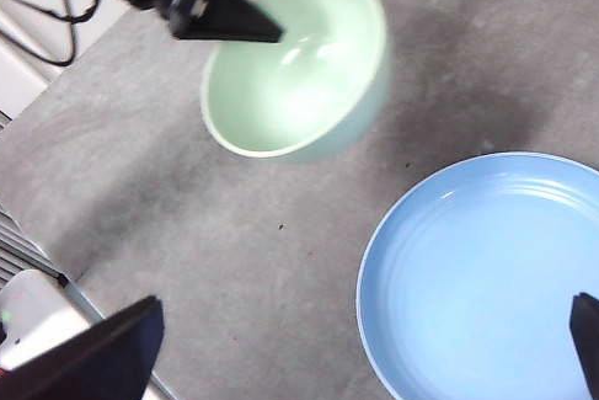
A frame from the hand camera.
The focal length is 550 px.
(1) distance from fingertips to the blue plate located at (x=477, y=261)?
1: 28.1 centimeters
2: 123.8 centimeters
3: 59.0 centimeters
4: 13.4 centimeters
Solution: 1
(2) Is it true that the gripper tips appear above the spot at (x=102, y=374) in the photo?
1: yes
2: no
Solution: 1
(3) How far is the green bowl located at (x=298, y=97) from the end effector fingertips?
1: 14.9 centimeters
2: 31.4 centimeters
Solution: 2
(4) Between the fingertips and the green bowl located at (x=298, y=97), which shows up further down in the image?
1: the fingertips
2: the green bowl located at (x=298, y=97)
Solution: 1
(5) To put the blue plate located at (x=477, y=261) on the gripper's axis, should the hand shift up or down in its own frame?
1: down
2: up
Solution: 1
